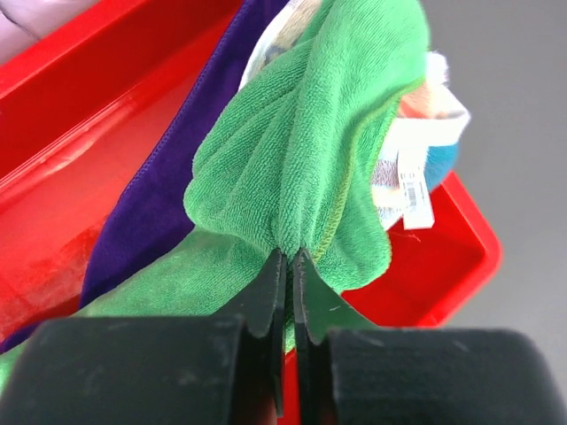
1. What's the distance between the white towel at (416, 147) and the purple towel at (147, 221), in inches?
8.0 in.
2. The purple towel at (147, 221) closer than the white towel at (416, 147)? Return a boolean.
False
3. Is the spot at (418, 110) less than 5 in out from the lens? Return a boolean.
False
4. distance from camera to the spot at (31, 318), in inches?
10.2 in.
